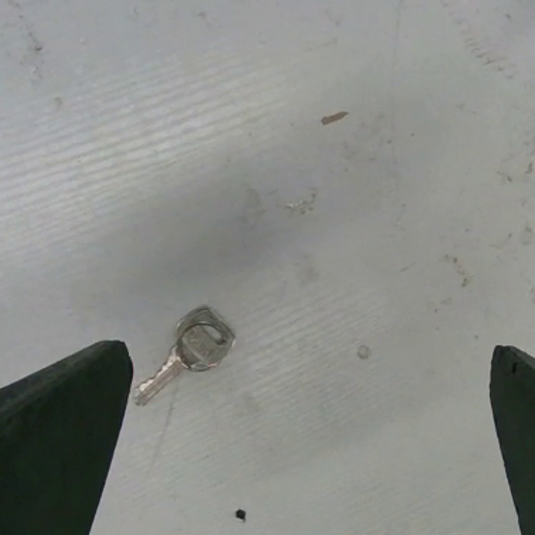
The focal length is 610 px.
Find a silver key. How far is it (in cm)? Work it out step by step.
Location: (205, 338)
Edges: (137, 404), (221, 320)
Apparent size = sqrt((221 - 137)^2 + (404 - 320)^2) = 119 px
True size: about 5.3 cm
Depth = focal length * true size / apparent size = 610 * 5.3 / 119 = 27.2 cm
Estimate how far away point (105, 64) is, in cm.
24.9
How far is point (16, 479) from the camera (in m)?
0.097
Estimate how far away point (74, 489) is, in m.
0.118
